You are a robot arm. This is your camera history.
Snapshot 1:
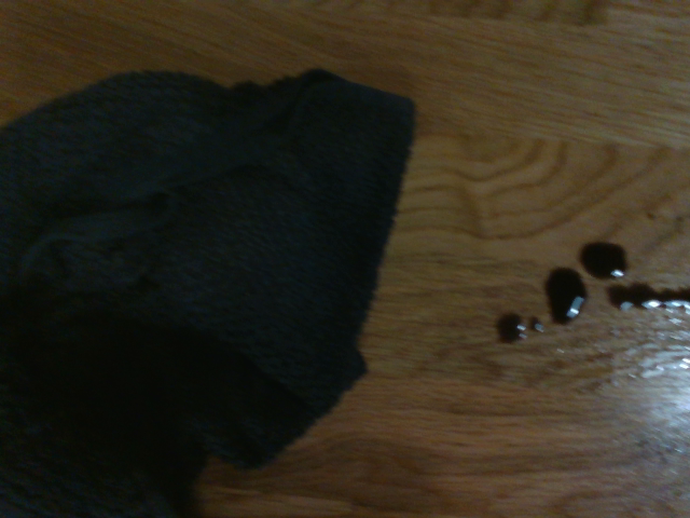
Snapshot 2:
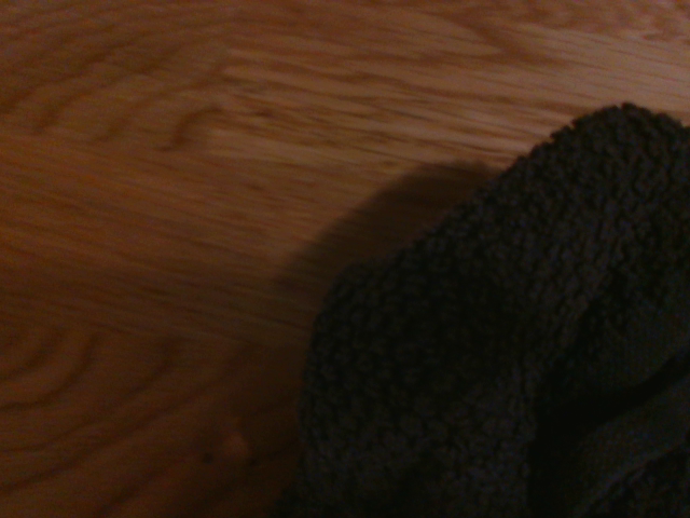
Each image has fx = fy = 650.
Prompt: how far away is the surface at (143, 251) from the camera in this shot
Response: That's 17.1 centimeters.

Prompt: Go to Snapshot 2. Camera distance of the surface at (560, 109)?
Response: Approximately 18.7 centimeters.

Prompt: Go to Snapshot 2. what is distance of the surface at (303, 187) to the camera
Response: The depth is 17.7 centimeters.

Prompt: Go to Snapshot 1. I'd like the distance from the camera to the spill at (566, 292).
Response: I'd estimate 25.8 centimeters.

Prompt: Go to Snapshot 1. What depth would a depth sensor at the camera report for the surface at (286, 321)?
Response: Roughly 22.6 centimeters from the viewpoint.

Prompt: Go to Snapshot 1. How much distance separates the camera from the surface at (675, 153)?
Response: 26.2 centimeters or so.

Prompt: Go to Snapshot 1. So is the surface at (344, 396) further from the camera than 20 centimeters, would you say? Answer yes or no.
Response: Yes

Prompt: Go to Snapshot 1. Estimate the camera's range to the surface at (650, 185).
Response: 26.1 centimeters, roughly.

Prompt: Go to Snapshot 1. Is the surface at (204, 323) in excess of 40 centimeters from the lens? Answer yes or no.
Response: No

